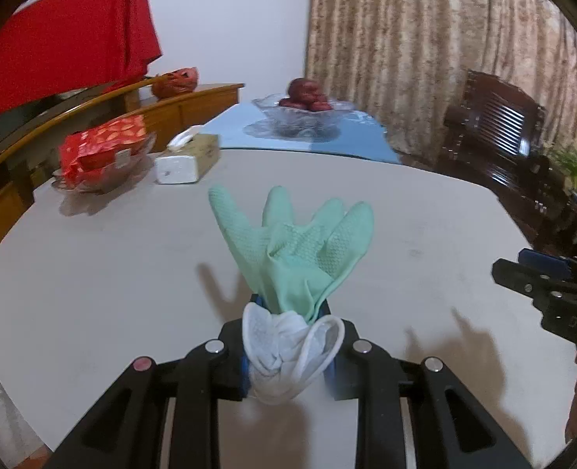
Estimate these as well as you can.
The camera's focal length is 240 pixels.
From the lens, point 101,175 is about 30.2 cm away.
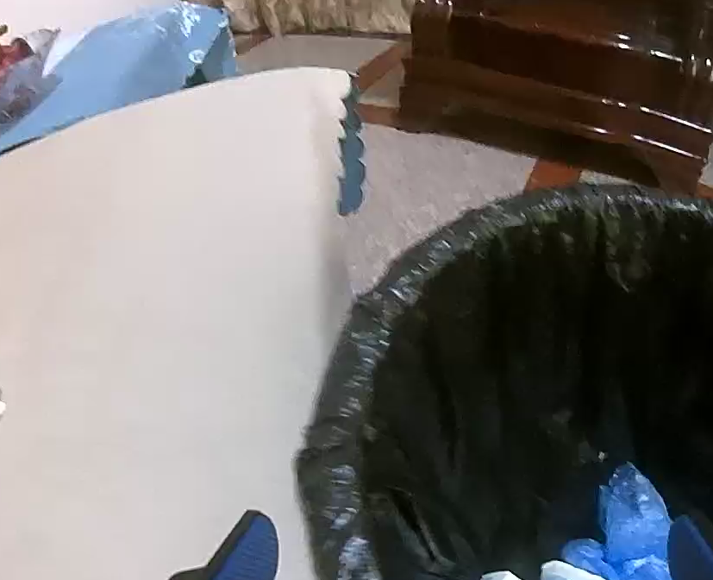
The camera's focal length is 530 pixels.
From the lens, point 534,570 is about 36.7 cm away.
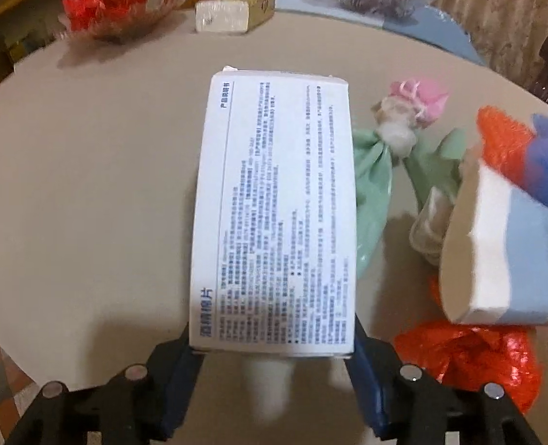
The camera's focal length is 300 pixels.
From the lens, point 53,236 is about 17.5 cm away.
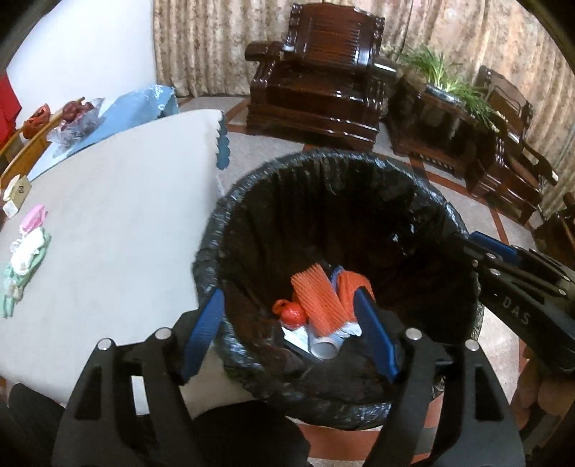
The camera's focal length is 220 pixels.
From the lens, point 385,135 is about 146.9 cm away.
